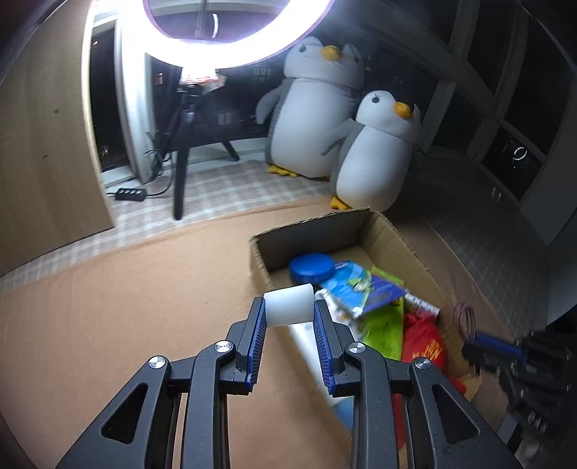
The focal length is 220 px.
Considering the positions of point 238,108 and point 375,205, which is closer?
point 375,205

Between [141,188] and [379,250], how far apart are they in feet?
1.278

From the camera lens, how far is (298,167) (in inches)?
15.15

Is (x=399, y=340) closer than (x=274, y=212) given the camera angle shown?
Yes

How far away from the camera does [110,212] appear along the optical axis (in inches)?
10.04

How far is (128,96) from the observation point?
211mm

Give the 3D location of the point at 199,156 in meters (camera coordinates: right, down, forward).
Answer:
(-0.179, -0.177, 0.391)

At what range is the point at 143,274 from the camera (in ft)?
0.751

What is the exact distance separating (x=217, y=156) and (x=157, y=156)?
136mm

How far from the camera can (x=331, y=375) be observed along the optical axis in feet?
0.217

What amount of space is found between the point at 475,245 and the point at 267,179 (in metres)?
0.488

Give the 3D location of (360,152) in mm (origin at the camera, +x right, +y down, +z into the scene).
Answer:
(99, -131, 280)

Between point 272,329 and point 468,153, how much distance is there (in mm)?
1486

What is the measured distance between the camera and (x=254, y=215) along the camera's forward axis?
0.319m

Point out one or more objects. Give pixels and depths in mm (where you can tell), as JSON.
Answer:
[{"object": "tripod", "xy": [184, 144], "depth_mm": 261}, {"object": "tan carpet", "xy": [126, 307], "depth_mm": 198}, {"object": "small white cylinder", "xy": [289, 305], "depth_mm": 111}, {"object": "wooden panel", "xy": [43, 155]}, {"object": "power strip", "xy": [132, 195], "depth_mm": 303}, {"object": "open cardboard box", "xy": [391, 231], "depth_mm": 253}]

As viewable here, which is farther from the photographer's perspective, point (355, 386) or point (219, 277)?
point (219, 277)

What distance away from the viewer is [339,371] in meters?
0.067

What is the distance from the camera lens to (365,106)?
0.248m
